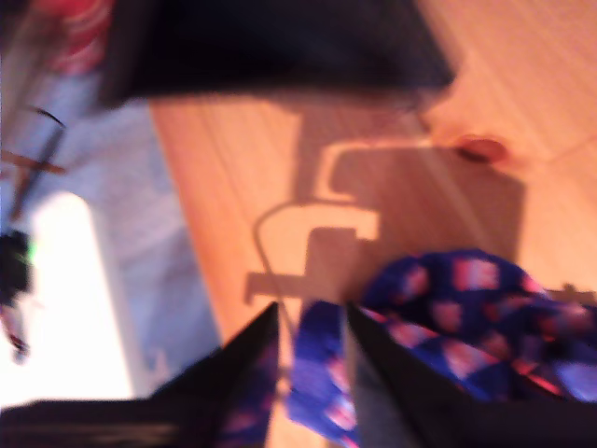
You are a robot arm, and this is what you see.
The z-distance from the camera to the spot at pixel [446, 424] is 2.3 inches.
The z-distance from the camera to the spot at pixel [90, 365] is 12.5 inches.
The z-distance from the camera to the spot at pixel [409, 366] is 3.6 inches.
